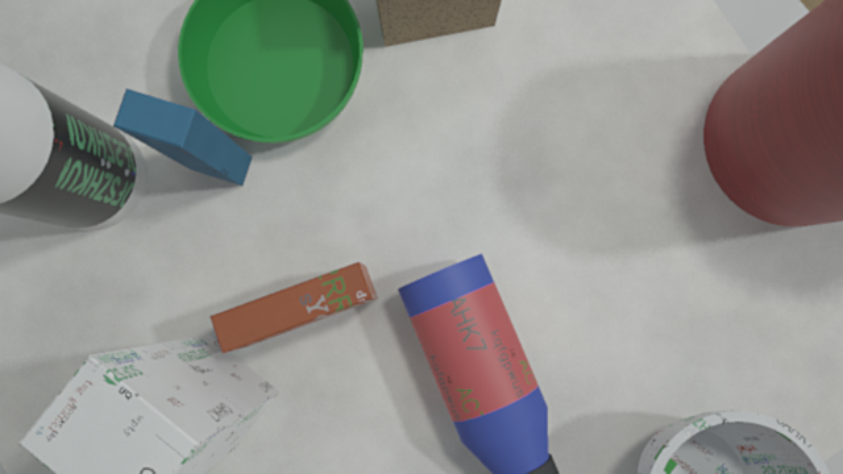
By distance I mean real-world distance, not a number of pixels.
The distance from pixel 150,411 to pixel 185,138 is 10.6 centimeters.
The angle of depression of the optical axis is 85°.
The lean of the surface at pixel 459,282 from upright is 76°.
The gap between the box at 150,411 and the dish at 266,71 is 9.8 centimeters.
